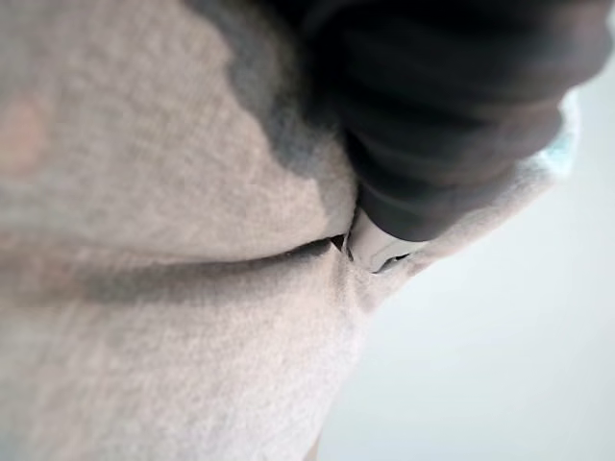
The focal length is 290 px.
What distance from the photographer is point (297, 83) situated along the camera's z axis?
6.1 centimetres

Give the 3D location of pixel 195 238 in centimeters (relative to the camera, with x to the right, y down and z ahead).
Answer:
(-2.5, 0.0, 6.1)

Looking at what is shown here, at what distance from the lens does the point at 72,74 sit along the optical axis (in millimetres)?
42

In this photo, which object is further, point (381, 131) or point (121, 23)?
point (381, 131)

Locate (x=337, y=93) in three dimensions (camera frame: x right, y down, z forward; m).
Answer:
(0.005, -0.030, 0.061)

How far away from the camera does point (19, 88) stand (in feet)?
0.13

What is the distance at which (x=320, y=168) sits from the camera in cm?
7.1

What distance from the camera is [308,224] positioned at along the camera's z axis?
0.07 m

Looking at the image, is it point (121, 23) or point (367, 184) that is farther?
point (367, 184)

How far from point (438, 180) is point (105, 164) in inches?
2.55

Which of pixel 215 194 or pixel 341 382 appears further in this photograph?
pixel 341 382

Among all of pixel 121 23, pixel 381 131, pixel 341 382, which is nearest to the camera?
pixel 121 23

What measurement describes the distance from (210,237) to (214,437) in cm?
5.0

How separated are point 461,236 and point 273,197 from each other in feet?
0.18

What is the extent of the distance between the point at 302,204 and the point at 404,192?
0.95 inches

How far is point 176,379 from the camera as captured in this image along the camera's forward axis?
0.06 m

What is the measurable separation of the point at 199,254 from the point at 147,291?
1.2cm

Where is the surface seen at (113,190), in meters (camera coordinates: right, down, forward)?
(-0.036, -0.008, 0.052)

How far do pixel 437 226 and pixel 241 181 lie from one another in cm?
4.8

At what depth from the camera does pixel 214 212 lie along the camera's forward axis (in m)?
0.06

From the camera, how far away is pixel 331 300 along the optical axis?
0.09 metres

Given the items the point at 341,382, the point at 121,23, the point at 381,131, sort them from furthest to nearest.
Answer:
the point at 341,382 → the point at 381,131 → the point at 121,23

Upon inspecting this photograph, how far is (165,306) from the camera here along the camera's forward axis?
0.06 metres
